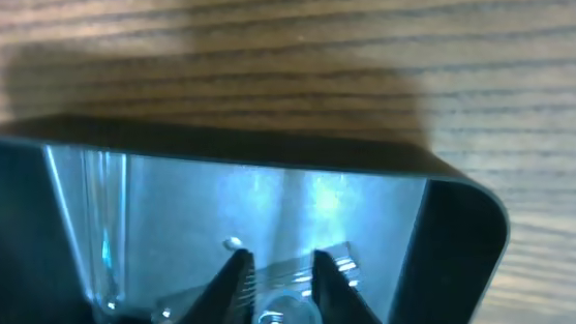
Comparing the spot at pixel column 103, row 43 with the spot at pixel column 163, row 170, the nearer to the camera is the spot at pixel column 103, row 43.
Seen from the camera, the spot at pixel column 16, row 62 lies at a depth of 13 cm.
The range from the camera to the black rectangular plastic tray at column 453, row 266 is 12 cm.
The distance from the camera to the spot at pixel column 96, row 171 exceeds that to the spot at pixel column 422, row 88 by 2 cm.
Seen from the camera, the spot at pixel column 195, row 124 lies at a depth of 14 cm.
